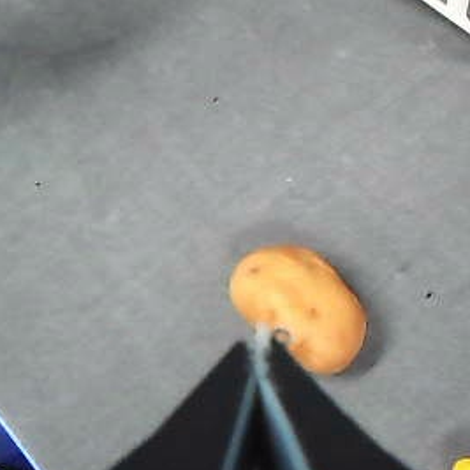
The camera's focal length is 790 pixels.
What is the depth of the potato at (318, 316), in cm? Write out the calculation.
Real span: about 9.0 cm
Edge pixels: (244, 257), (359, 349)
Span in pixels = sqrt((359 - 244)^2 + (349 - 257)^2) = 147 px
Depth = focal length * real span / span in pixels = 790 * 9.0 / 147 = 48.4 cm
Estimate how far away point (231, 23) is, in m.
0.63
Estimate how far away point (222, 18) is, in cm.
63.0
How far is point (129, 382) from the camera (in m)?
0.50
